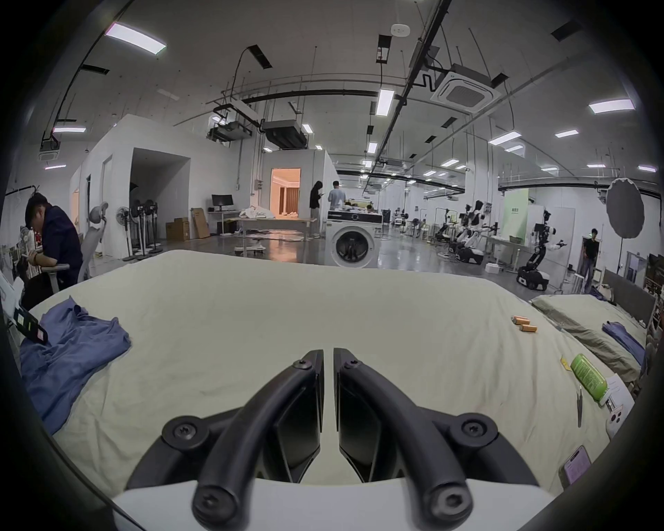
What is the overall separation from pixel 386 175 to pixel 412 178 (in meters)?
1.081

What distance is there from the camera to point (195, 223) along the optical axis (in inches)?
182.42

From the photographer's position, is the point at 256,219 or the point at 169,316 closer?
the point at 169,316

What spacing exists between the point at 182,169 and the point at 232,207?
221.3 cm

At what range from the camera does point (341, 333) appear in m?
0.434

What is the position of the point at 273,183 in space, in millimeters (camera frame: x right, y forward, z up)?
(-2244, 6827, 3124)

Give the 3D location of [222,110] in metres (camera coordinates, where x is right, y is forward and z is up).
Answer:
(-3.287, 4.033, 4.652)

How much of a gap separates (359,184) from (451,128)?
496.7 centimetres

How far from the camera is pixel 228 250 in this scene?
3676 mm

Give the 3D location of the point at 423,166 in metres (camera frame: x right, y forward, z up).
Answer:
(3.930, 7.164, 4.297)

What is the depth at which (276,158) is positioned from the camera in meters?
6.410

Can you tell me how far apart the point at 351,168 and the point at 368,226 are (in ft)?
22.903

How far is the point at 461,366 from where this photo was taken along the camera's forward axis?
12.25 inches

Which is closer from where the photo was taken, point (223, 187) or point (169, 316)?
point (169, 316)

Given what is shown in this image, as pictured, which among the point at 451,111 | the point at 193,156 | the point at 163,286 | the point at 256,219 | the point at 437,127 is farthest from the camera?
the point at 437,127

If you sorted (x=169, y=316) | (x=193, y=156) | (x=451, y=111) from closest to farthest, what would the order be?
(x=169, y=316)
(x=193, y=156)
(x=451, y=111)

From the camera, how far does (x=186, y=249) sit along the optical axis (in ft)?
11.699

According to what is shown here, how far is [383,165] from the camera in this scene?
7.219 metres

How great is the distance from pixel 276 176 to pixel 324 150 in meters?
2.112

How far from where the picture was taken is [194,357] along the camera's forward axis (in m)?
0.291

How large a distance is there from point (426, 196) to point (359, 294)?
7952 millimetres

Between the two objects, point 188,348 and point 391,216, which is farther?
point 391,216

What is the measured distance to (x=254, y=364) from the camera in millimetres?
311
